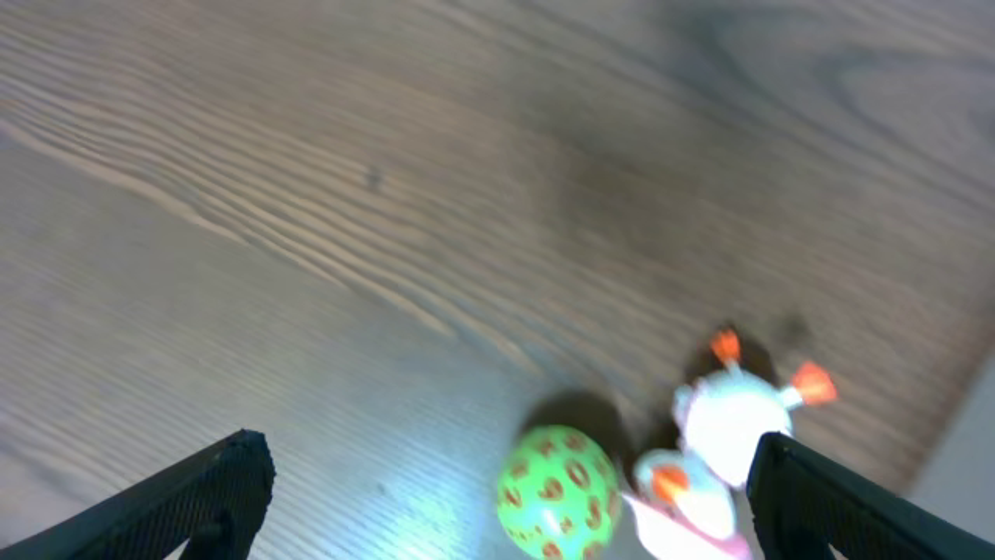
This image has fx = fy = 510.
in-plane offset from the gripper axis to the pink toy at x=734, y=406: right by 12.0 centimetres; down by 9.9 centimetres
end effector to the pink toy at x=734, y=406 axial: 13.2 centimetres
